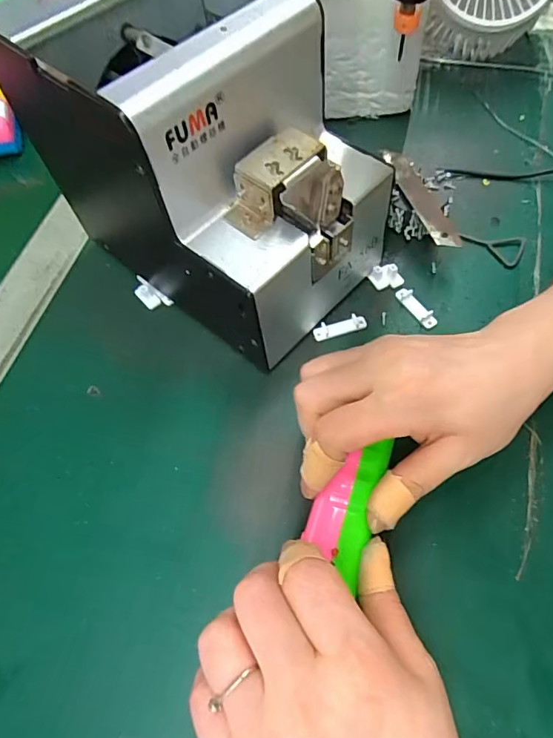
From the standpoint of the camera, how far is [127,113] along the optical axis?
0.683 feet

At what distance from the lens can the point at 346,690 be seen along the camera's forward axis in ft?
0.47

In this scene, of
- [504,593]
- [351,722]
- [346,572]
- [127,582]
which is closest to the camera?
[351,722]

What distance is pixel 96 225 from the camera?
355mm

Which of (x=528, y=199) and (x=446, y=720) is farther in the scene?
(x=528, y=199)

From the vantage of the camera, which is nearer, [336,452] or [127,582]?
[336,452]

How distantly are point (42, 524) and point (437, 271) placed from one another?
30.6cm

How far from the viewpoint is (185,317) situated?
33.2 cm

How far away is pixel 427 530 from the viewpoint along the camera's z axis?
248 mm

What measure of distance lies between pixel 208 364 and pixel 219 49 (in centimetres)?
16.5

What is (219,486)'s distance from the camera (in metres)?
0.27

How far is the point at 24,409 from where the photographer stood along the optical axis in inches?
12.02

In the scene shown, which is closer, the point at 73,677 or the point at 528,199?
the point at 73,677

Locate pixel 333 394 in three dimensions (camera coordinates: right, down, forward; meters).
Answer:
(0.028, 0.013, 0.219)

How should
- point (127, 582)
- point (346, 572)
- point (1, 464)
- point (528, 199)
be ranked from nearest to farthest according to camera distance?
point (346, 572), point (127, 582), point (1, 464), point (528, 199)

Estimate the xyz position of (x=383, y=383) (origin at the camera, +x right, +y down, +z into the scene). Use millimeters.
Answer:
(50, 7, 209)

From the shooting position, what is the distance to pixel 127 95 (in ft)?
0.69

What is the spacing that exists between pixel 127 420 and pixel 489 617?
23.9 cm

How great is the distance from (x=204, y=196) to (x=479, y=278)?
0.20m

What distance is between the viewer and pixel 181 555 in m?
0.25

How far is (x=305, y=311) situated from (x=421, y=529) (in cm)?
15.8

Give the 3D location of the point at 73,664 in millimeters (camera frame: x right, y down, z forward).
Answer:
(-101, 150, 230)

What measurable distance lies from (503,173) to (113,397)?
355 millimetres
